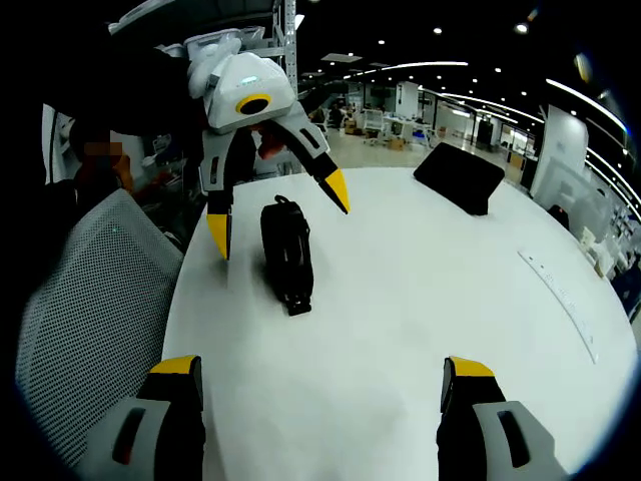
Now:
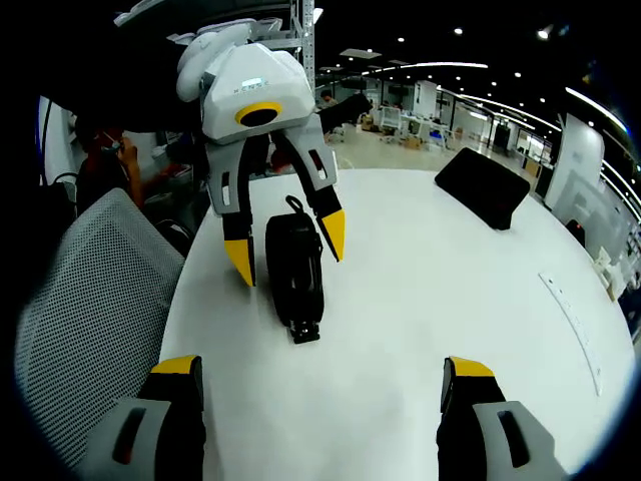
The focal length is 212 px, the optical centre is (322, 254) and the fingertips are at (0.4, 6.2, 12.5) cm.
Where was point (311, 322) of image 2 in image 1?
[302, 295]
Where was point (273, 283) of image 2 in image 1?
[269, 263]
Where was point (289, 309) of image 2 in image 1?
[283, 281]
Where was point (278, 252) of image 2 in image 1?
[273, 230]
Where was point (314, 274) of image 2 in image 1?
[304, 250]
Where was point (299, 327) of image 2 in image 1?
[293, 299]
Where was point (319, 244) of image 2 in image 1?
[306, 226]
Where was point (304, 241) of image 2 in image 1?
[295, 221]
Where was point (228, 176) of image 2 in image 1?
[218, 160]
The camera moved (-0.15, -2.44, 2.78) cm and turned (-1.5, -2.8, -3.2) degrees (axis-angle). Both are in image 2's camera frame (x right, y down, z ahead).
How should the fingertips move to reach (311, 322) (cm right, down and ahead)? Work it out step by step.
Same point in image 1: (302, 295)
Lens distortion: small
With the camera's turn undone = (302, 295) rotated by (1.5, 2.8, 3.2) degrees = (310, 288)
Shift in y = 288 - 322 = -34 px
Pixels from centre = 288 - 254 = 34 px
Depth = (focal length · move down - pixels from centre · move ahead) / shift = (212 · (-2.44) - 34 · 2.78) / (-34) = (-517.28 - 94.52) / (-34) = -611.8 / (-34) = 18.0 cm
Right of the camera ≈ -1.0 cm
Down from the camera ≈ 6.0 cm
Offset = (right, down, depth) - fingertips = (-1.0, 6.0, 18.0) - (0.4, 6.2, 12.5) = (-1.4, -0.2, 5.5) cm
Is that point where the fingertips would close? no
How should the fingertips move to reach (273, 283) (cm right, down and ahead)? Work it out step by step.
Same point in image 1: (269, 263)
Lens distortion: small
With the camera's turn undone = (269, 263) rotated by (1.5, 2.8, 3.2) degrees = (280, 255)
Shift in y = 255 - 283 = -28 px
Pixels from centre = 255 - 254 = 1 px
Depth = (focal length · move down - pixels from centre · move ahead) / shift = (212 · (-2.44) - 1 · 2.78) / (-28) = (-517.28 - 2.78) / (-28) = -520.06 / (-28) = 18.6 cm
Right of the camera = (x - centre x) · depth / focal length = (273 - 322) · 18.6 / 212 = -4.3 cm
Down from the camera = (y - centre y) · depth / focal length = (283 - 254) · 18.6 / 212 = 2.5 cm
Offset = (right, down, depth) - fingertips = (-4.3, 2.5, 18.6) - (0.4, 6.2, 12.5) = (-4.7, -3.7, 6.1) cm
Is that point where the fingertips would close? no
